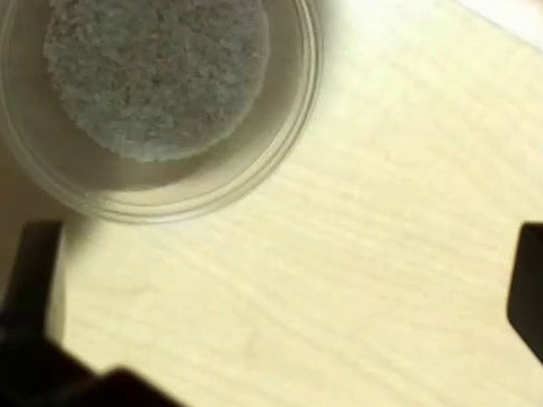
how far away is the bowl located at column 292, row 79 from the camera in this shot Approximately 0.398 m.
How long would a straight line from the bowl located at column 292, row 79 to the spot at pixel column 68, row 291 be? Approximately 0.164 m.
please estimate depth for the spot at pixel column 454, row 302 Roughly 0.486 m.
